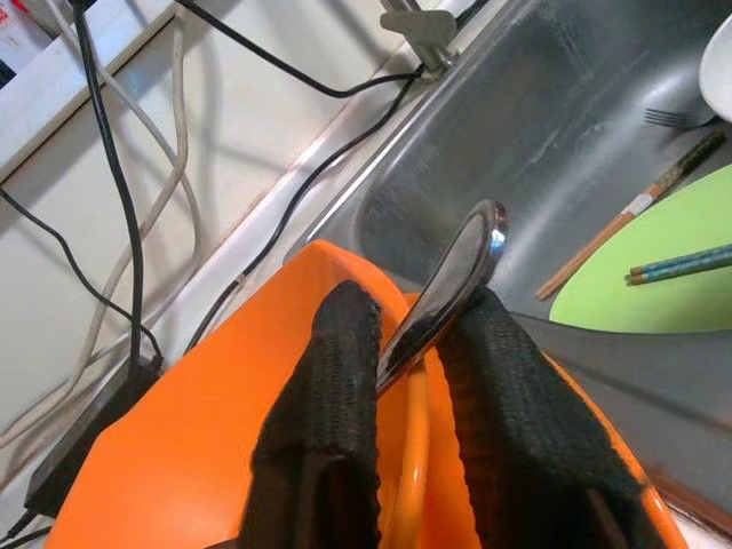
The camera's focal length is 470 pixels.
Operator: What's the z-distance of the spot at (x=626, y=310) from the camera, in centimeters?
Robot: The spot at (x=626, y=310) sits 33.2cm from the camera.
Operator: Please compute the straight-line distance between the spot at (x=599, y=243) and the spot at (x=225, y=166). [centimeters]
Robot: As the crow flies, the spot at (x=599, y=243) to the spot at (x=225, y=166) is 34.7cm.
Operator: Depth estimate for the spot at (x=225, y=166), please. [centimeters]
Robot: The spot at (x=225, y=166) lies at roughly 44.8cm from the camera.
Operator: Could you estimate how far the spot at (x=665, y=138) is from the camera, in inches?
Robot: In camera coordinates, the spot at (x=665, y=138) has a depth of 17.0in.
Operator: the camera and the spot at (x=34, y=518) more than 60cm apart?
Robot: no
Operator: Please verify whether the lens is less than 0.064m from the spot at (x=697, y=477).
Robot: no
